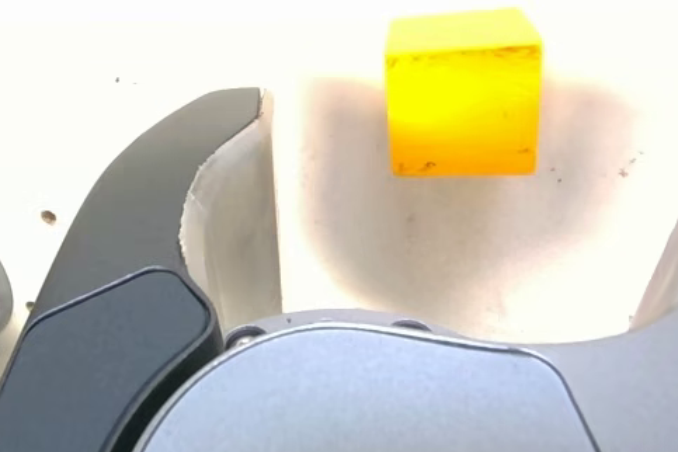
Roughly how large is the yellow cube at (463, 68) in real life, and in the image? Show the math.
Physical size: about 5.2 cm
Endpoints: (463, 11), (463, 176)
Size in the image = 176 - 11 = 165 px
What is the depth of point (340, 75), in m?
0.198
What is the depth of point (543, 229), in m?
0.205
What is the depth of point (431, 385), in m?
0.054
